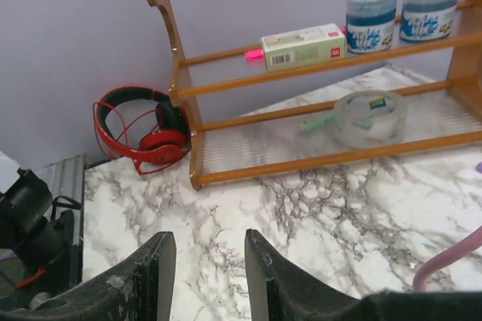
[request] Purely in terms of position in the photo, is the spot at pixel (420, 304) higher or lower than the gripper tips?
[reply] The spot at pixel (420, 304) is lower in the photo.
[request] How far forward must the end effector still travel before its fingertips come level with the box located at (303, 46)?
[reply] Roughly 37.7 cm.
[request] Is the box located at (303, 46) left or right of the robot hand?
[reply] Right, no doubt.
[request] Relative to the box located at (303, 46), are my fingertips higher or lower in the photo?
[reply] In the photo, the fingertips appear lower than the box located at (303, 46).
